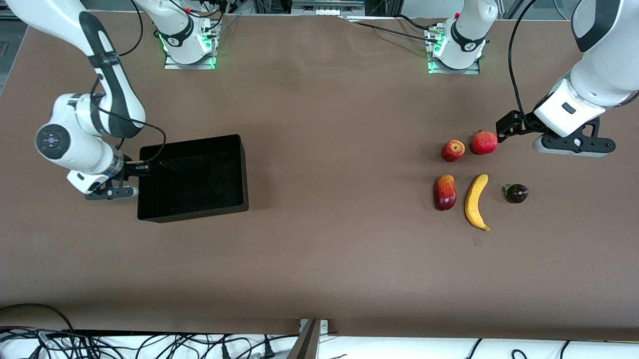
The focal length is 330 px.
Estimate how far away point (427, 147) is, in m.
1.152
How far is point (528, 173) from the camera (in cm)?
111.8
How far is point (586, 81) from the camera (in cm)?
48.6
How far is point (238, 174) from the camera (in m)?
1.113
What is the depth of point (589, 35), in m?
0.468
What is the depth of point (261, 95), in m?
1.222
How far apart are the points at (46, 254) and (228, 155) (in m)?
0.643
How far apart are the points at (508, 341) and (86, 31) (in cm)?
131.2
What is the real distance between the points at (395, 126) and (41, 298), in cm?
126.5
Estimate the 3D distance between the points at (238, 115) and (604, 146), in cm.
102.3
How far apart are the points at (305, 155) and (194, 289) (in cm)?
55.9
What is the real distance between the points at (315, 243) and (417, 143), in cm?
50.6
